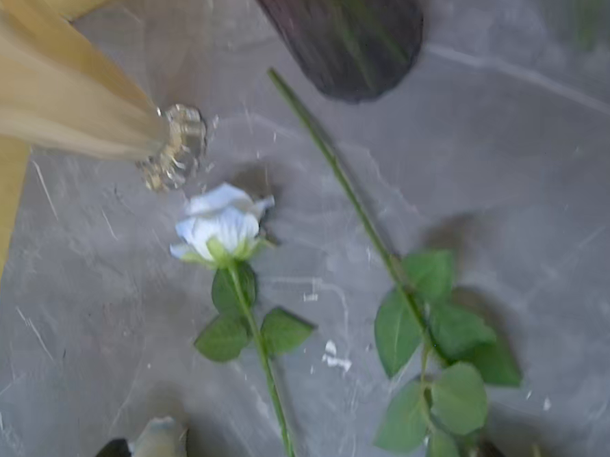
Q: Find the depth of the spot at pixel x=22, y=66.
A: 12.1 in.
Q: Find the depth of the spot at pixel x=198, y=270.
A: 16.9 in.
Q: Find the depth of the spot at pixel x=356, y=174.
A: 14.4 in.
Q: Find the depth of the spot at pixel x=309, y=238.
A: 14.8 in.
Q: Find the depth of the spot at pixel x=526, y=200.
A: 11.8 in.
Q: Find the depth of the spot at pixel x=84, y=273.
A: 20.3 in.
